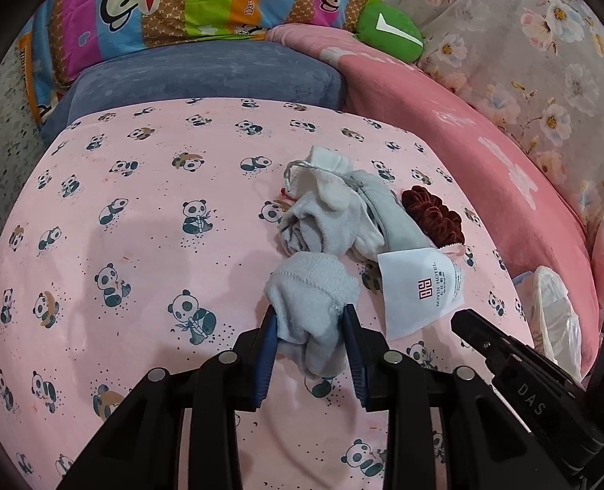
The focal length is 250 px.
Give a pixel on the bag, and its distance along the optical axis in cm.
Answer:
(418,291), 16.3 cm

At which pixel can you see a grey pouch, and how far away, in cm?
(393, 215), 18.6 cm

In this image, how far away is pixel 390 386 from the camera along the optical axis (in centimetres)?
6.5

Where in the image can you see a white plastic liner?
(553,311)

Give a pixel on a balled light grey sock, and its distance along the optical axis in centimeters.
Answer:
(310, 291), 10.7 centimeters

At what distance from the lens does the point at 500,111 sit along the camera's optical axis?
0.665 meters

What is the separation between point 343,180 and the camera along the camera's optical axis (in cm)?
16.8

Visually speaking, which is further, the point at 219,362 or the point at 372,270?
the point at 372,270

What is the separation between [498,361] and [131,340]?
23.5 centimetres

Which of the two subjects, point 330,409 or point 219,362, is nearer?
point 219,362

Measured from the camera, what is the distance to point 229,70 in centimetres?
40.5

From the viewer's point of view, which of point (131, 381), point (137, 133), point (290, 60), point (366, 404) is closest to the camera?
point (366, 404)

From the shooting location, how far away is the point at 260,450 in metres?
0.106

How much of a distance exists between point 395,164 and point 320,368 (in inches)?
11.22

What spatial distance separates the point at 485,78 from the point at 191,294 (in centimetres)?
123.6

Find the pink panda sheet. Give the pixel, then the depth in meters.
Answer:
(148, 235), 0.163 meters

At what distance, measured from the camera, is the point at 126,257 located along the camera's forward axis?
149 millimetres

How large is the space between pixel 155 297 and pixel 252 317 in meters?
0.069

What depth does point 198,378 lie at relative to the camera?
0.064 meters

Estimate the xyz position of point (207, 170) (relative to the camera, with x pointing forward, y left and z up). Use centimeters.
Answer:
(21.4, 9.0, 7.1)

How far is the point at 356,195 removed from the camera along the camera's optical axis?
0.169m

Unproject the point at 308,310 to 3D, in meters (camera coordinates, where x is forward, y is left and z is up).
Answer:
(0.103, -0.003, -0.028)
